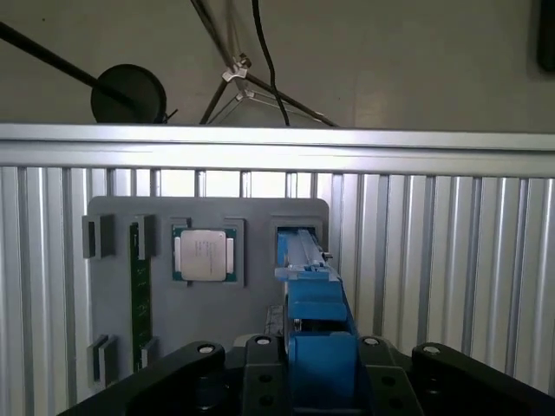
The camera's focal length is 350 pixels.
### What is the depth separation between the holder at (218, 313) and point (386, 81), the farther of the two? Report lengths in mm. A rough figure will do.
776

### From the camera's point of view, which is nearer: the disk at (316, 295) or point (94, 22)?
disk at (316, 295)

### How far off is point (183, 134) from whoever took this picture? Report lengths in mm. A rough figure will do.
292

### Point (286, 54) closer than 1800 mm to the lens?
Yes

